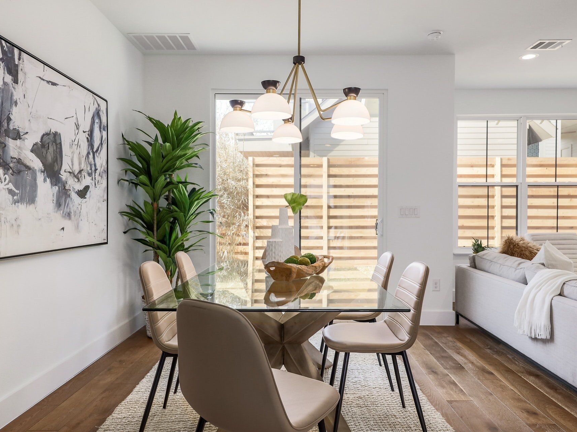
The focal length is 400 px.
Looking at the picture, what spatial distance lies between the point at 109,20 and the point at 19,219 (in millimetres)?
1918

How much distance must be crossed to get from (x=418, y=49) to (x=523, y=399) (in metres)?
3.02

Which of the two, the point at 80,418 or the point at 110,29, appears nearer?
the point at 80,418

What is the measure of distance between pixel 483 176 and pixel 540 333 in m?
3.00

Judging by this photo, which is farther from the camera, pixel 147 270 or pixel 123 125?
pixel 123 125

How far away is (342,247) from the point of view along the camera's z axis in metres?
4.11

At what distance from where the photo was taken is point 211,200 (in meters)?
4.02

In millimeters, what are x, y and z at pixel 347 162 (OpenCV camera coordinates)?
(603, -548, 4111)

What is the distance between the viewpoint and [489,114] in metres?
5.09

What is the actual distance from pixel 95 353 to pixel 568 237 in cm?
480

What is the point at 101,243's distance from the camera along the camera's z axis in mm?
2985

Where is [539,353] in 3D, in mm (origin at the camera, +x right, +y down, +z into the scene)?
(1641, 899, 2656)

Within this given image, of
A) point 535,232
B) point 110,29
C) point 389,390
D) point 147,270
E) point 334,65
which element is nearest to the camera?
point 147,270

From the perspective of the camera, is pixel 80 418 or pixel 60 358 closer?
pixel 80 418

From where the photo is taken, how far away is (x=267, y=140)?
161 inches

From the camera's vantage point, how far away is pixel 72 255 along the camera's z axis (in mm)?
2638

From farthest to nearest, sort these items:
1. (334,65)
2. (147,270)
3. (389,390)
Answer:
(334,65), (389,390), (147,270)

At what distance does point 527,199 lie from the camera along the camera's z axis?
5163 millimetres

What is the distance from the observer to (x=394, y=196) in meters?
3.99

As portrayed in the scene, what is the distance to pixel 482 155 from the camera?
17.0 feet

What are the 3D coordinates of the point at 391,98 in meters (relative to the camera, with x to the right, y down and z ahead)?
(1.01, -1.16, 3.98)

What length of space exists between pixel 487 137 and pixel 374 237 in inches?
91.7

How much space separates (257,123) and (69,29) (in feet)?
6.16
